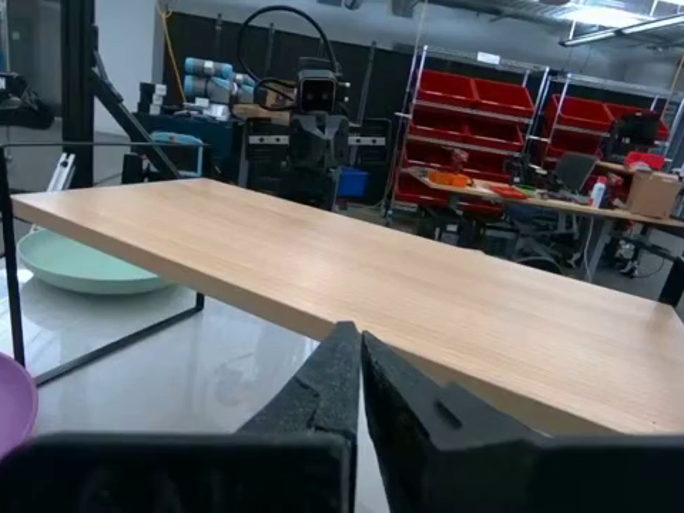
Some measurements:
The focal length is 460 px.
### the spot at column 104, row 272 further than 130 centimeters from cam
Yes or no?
No.

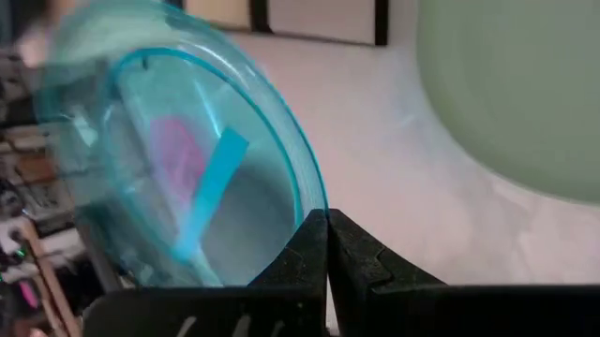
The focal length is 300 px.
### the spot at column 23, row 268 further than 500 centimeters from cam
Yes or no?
No.

